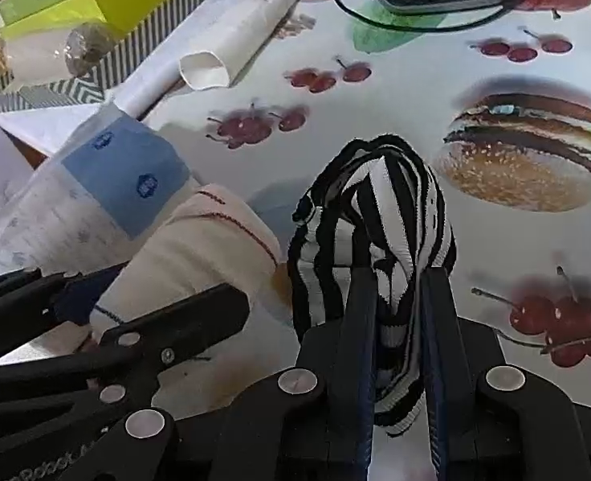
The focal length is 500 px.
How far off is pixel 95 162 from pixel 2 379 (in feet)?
0.52

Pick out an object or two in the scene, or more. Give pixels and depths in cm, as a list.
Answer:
- bundled black-and-white striped cloth (377, 215): 12.6 cm

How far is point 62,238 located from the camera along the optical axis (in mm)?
242

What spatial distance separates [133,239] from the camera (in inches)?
10.66

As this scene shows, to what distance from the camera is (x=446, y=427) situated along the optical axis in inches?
2.80

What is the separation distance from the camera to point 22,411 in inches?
4.20

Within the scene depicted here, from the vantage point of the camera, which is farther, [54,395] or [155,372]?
[155,372]

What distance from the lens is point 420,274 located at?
119 mm

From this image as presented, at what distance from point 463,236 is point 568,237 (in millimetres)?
49

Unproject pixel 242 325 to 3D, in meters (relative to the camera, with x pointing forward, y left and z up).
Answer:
(0.175, 0.020, -0.030)

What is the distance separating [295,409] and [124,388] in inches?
2.38

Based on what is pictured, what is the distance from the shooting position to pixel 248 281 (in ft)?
0.61

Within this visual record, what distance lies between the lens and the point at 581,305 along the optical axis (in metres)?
0.17

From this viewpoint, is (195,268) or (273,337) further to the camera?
(273,337)

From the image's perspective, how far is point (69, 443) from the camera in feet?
0.33

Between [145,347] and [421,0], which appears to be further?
[421,0]

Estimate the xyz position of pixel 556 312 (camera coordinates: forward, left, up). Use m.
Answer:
(0.178, -0.103, -0.032)
